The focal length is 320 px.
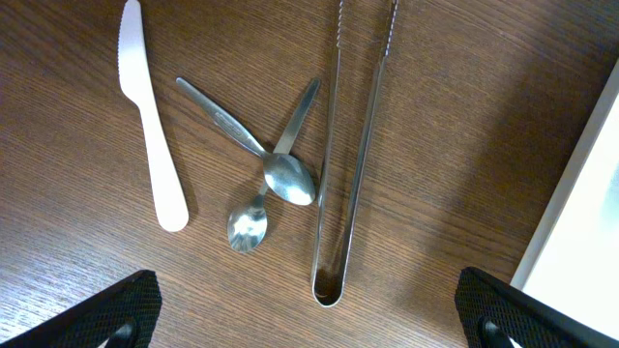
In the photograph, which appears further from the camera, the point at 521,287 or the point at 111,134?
the point at 111,134

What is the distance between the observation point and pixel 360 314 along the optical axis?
0.231m

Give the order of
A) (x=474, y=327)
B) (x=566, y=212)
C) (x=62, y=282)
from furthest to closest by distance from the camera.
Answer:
(x=62, y=282) > (x=566, y=212) > (x=474, y=327)

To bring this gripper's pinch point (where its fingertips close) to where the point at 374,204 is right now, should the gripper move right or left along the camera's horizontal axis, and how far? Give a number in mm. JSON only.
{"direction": "right", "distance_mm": 49}

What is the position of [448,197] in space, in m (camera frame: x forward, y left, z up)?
(0.236, -0.104, -0.017)

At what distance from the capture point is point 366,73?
0.237m

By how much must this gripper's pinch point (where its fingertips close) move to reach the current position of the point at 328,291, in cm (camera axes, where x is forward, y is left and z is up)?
(13.6, -1.4, -5.2)

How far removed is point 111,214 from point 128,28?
137 mm

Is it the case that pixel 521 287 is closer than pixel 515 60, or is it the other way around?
pixel 521 287

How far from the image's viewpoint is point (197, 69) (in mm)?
233

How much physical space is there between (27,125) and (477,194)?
337 mm

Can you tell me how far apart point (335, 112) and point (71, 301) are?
236mm

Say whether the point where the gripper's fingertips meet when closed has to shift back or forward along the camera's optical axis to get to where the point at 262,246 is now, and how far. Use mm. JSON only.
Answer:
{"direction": "forward", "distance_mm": 135}

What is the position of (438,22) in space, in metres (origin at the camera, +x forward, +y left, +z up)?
(0.240, -0.099, 0.118)

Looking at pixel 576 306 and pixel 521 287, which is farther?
pixel 576 306

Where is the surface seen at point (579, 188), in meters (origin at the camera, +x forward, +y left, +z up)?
(0.186, -0.162, -0.008)

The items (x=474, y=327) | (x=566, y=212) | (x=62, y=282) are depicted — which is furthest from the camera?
(x=62, y=282)

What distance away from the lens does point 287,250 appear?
23.1 centimetres

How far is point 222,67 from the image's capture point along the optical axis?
233mm

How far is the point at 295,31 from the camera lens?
236 mm

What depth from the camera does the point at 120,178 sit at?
22.8cm

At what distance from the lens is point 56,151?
0.227 metres

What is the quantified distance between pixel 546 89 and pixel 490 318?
23.7 centimetres

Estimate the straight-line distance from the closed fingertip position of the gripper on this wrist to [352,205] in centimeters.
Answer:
14.2

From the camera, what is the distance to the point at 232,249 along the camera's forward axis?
0.753 ft

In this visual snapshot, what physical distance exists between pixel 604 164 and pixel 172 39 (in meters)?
0.300

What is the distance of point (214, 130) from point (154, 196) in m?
0.064
